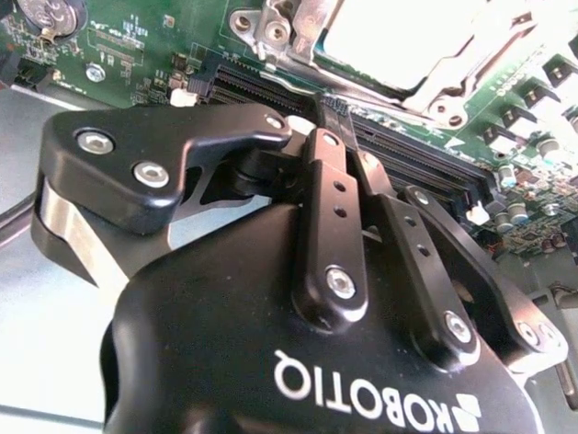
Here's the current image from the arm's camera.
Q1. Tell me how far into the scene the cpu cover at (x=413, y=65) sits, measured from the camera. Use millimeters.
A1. 124 millimeters

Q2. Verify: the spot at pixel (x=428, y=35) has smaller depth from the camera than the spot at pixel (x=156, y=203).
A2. No

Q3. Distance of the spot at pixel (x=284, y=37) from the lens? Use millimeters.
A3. 117 millimeters

